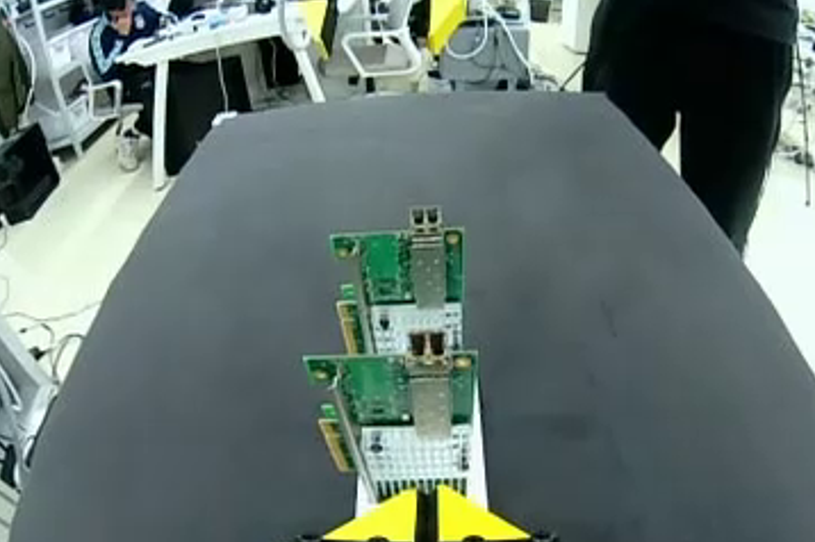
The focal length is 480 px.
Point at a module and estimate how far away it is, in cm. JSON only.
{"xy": [404, 294], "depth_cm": 22.3}
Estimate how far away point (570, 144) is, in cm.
59.3
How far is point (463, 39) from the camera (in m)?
2.181
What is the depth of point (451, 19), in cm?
23.8
